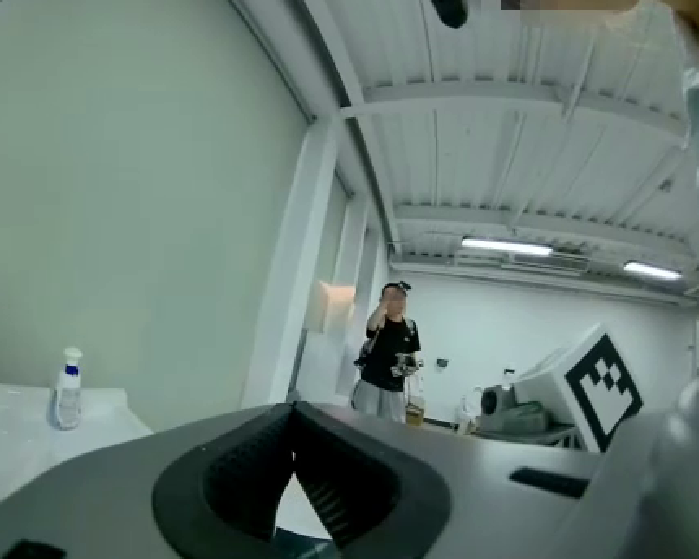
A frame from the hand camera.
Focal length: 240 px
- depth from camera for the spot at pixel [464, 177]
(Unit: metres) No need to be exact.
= 2.34
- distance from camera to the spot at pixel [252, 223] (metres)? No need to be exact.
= 1.09
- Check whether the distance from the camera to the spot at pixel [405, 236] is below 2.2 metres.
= No.
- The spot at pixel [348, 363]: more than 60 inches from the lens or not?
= Yes.
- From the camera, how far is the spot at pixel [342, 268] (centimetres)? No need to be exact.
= 220
